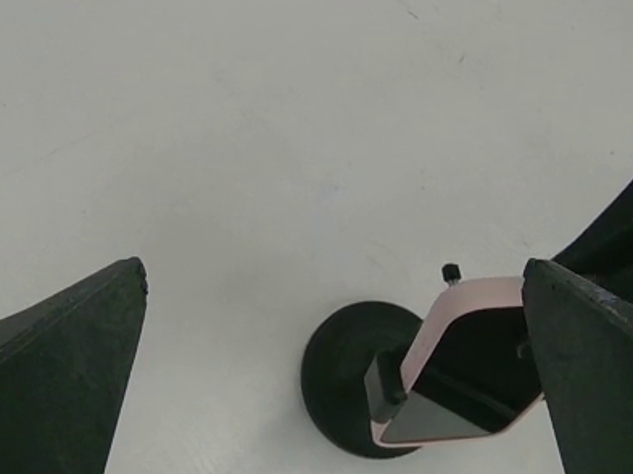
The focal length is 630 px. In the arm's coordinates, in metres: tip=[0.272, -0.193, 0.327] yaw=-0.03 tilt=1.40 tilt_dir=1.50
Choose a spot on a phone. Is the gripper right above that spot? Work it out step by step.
Phone: at (474, 361)
Going straight down, the gripper lands at: (222, 450)
Gap right in the picture ≈ 0.081 m
Gap up in the picture ≈ 0.008 m
Picture right, in the arm's axes = (cos(yaw), sin(yaw)) = (cos(-0.03), sin(-0.03)) = (1.000, -0.030)
Picture up, in the arm's axes = (-sin(yaw), cos(yaw)) = (0.030, 1.000)
Move = gap right * picture right + gap up * picture up = 0.081 * (1.000, -0.030) + 0.008 * (0.030, 1.000) = (0.081, 0.006) m
Goal = tip + move = (0.272, -0.193) + (0.081, 0.006) = (0.353, -0.187) m
Distance to move = sqrt(0.081^2 + 0.006^2) = 0.081 m
Lined up (within 0.02 m)? 0.081 >= 0.02, so no
